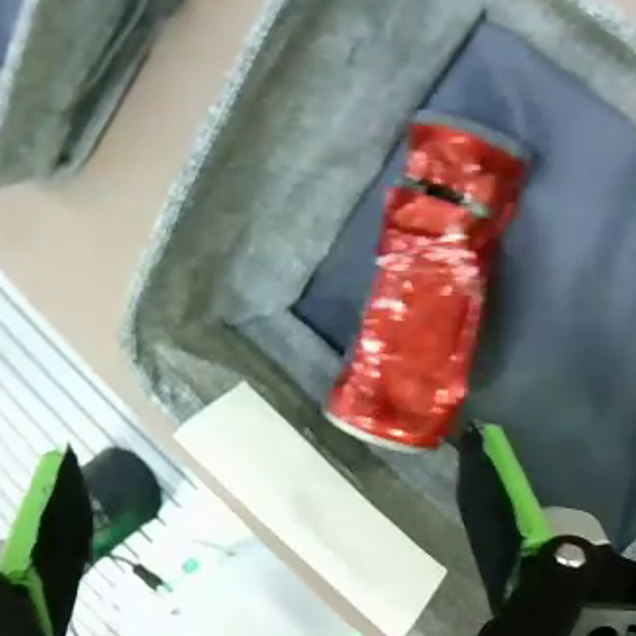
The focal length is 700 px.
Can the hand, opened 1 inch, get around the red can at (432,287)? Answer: No.
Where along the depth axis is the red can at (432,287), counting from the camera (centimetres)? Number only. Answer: 25.0
